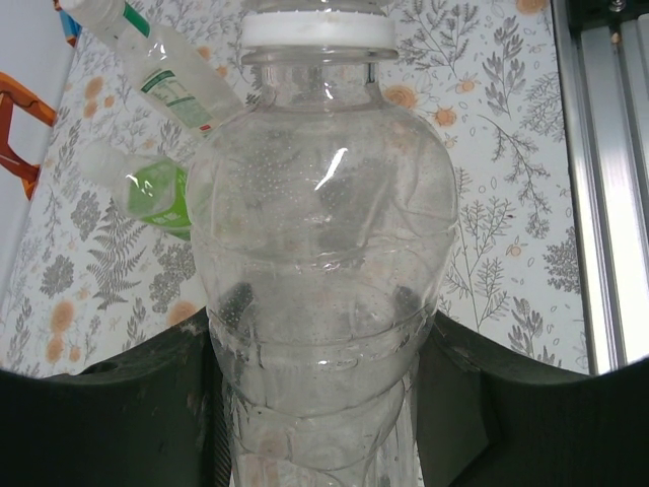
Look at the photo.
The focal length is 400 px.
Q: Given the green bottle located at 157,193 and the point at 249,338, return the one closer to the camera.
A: the point at 249,338
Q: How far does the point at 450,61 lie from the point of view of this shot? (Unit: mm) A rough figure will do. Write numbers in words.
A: four hundred millimetres
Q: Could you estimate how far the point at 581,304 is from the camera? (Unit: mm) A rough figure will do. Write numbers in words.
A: three hundred one millimetres
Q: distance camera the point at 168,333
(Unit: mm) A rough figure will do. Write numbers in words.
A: ninety-eight millimetres
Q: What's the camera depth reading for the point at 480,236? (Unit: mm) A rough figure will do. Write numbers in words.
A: three hundred forty-three millimetres
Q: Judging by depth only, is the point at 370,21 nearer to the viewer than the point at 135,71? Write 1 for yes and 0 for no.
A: 1
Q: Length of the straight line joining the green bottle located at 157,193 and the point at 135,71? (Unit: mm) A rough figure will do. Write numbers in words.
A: one hundred twenty-four millimetres
